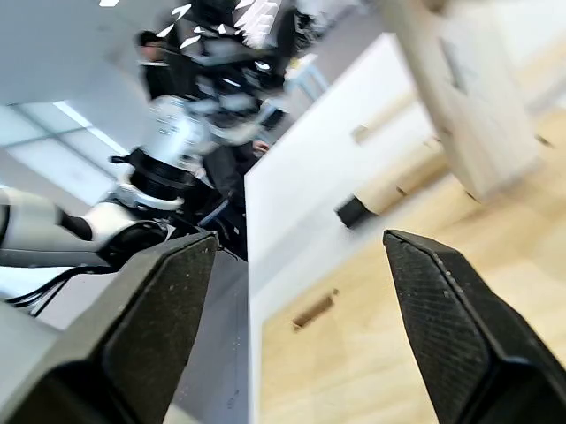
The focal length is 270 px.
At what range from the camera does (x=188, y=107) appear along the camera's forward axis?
0.245 meters

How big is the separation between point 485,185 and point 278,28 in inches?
7.39

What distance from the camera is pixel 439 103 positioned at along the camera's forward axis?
170mm

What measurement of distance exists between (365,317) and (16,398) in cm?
18.0

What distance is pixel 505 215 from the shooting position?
16.4 centimetres

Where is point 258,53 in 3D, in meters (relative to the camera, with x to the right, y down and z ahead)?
(-0.027, -0.132, 0.208)

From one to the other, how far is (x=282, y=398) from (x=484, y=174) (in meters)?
0.211

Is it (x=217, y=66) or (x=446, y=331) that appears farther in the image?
(x=217, y=66)

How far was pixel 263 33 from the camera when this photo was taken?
0.202 m

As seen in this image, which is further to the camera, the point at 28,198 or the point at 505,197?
the point at 28,198

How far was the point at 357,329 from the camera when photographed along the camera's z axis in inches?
7.38

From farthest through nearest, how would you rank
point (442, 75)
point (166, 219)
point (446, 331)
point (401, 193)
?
point (166, 219), point (401, 193), point (442, 75), point (446, 331)

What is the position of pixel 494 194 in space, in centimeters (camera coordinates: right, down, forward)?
(13.2, -2.0, 17.7)

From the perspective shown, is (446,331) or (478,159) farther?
(478,159)

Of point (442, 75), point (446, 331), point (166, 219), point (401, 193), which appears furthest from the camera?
point (166, 219)

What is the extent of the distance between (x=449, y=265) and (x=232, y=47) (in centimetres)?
21.5

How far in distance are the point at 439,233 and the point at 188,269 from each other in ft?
0.566

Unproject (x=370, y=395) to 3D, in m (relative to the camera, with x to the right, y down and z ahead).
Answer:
(0.044, 0.099, 0.156)

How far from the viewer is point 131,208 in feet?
1.092

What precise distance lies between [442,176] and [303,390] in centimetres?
19.8

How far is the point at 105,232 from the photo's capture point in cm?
30.5

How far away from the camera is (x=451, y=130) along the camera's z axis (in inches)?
6.98

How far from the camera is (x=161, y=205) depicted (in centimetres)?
33.5
